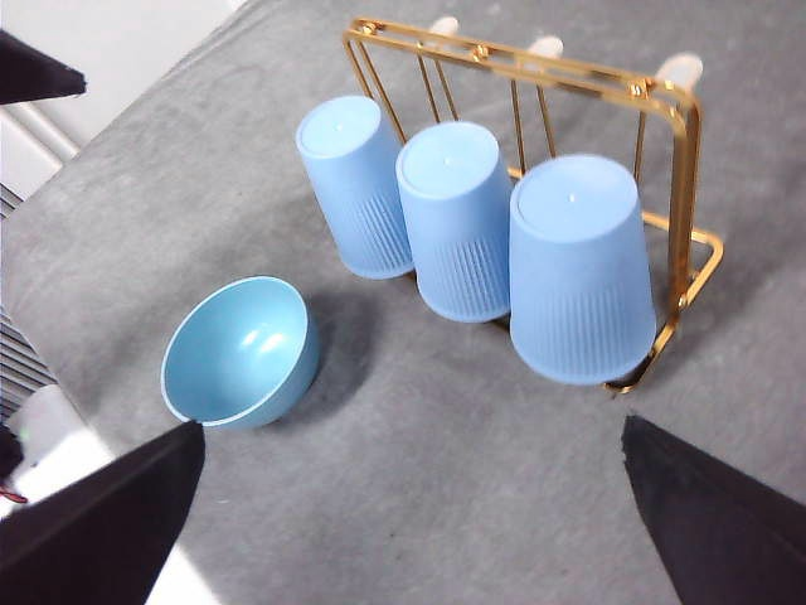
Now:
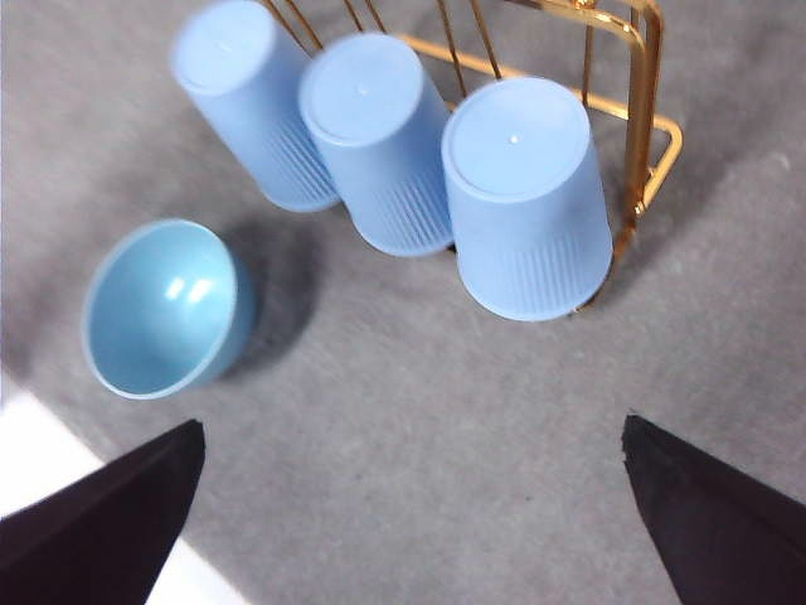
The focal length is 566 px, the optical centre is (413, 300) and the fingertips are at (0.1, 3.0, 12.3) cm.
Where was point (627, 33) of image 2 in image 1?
[673, 118]
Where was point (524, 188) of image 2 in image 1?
[578, 232]
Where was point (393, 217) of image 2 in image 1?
[458, 277]
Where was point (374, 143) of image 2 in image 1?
[452, 198]
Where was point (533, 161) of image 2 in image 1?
[587, 213]
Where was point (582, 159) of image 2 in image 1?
[630, 214]
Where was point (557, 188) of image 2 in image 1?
[607, 234]
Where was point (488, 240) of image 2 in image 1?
[541, 282]
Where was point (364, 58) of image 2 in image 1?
[451, 137]
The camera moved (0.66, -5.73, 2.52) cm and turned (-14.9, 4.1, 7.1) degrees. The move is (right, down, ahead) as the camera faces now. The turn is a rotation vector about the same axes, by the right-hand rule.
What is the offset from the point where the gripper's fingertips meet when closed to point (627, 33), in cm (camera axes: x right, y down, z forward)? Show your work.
Same point in image 1: (673, 118)
Lens distortion: small
Without the rotation = (673, 118) rotated by (14.9, -4.1, -7.1) degrees = (621, -88)
Shift in y = -88 - 33 = -121 px
Pixels from centre = -88 - 300 = -388 px
Depth = (focal length · move down - pixels from centre · move ahead) / shift = (566 · (-5.73) - (-388) · 2.52) / (-121) = (-3243.18 - (-977.76)) / (-121) = -2265.42 / (-121) = 18.7 cm
Right of the camera = (x - centre x) · depth / focal length = (627 - 413) · 18.7 / 566 = 7.1 cm
Down from the camera = (y - centre y) · depth / focal length = (33 - 300) · 18.7 / 566 = -8.8 cm
Offset = (right, down, depth) - fingertips = (7.1, -8.8, 18.7) - (0.1, 3.0, 12.3) = (7.0, -11.8, 6.4) cm
Between the fingers? no
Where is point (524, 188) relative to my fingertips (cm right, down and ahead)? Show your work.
Same point in image 1: (578, 232)
Lens distortion: small
Without the rotation = (578, 232) rotated by (14.9, -4.1, -7.1) degrees = (525, 58)
Shift in y = 58 - 188 = -130 px
Pixels from centre = 58 - 300 = -242 px
Depth = (focal length · move down - pixels from centre · move ahead) / shift = (566 · (-5.73) - (-242) · 2.52) / (-130) = (-3243.18 - (-609.84)) / (-130) = -2633.34 / (-130) = 20.3 cm
Right of the camera = (x - centre x) · depth / focal length = (524 - 413) · 20.3 / 566 = 4.0 cm
Down from the camera = (y - centre y) · depth / focal length = (188 - 300) · 20.3 / 566 = -4.0 cm
Offset = (right, down, depth) - fingertips = (4.0, -4.0, 20.3) - (0.1, 3.0, 12.3) = (3.9, -7.0, 8.0) cm
Between the fingers? no
